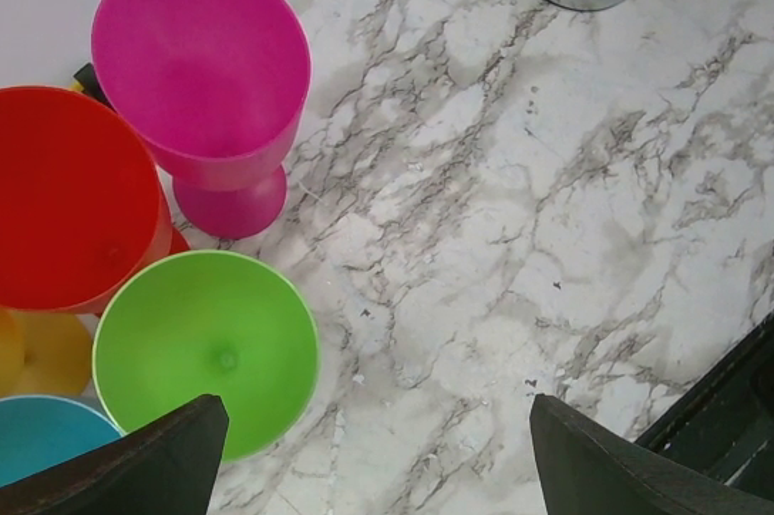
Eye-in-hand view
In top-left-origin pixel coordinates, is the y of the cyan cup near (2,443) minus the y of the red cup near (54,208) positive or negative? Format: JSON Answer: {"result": "positive"}
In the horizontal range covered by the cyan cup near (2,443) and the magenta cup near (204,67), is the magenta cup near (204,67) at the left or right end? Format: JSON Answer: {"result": "right"}
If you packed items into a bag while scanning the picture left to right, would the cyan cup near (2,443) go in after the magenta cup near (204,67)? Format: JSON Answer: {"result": "no"}
